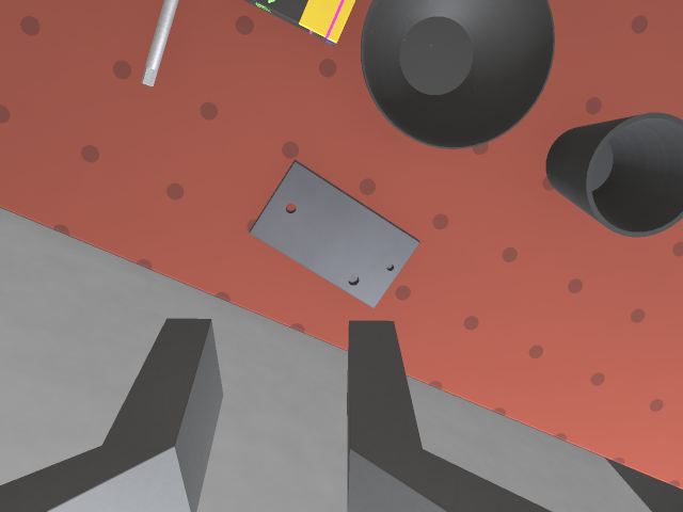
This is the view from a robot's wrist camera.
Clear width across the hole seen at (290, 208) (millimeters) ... 7 millimetres
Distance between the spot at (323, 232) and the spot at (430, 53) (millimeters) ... 134 millimetres
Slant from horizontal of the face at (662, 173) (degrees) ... 82°
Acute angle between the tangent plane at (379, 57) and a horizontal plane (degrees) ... 50°
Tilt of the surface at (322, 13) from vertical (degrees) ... 90°
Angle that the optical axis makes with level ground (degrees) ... 74°
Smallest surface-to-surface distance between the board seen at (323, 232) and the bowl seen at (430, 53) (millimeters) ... 60 millimetres
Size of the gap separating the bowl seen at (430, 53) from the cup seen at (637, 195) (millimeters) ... 39 millimetres
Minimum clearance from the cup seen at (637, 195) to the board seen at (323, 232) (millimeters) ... 97 millimetres
